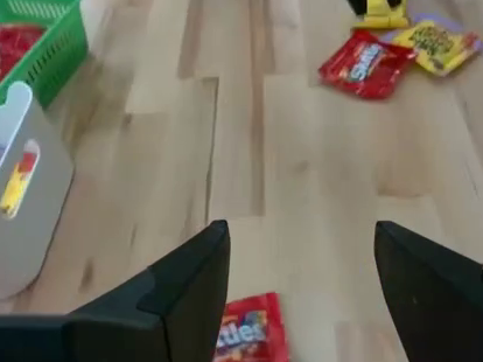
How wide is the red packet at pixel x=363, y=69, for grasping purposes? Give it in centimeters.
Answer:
7
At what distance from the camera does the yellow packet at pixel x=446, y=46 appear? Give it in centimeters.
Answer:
37
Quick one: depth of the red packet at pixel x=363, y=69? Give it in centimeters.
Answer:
36
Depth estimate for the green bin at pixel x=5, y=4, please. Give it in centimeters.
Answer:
39
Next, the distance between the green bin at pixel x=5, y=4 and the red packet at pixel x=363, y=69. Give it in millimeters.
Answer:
377
